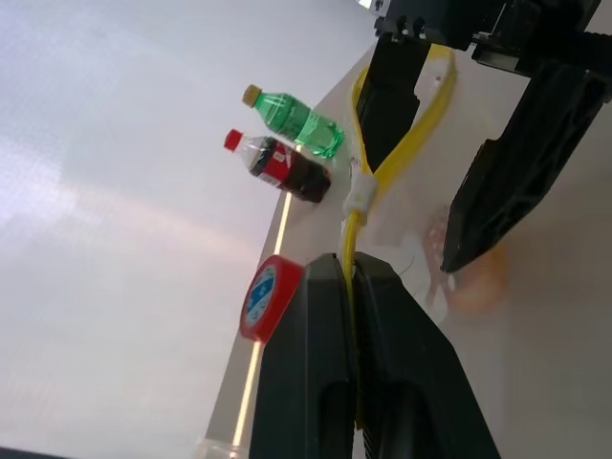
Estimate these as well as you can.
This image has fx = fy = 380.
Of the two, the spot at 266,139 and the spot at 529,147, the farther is the spot at 266,139.
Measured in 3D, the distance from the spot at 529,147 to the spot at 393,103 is 2.6 inches.
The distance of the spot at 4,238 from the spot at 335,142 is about 22.0 inches.
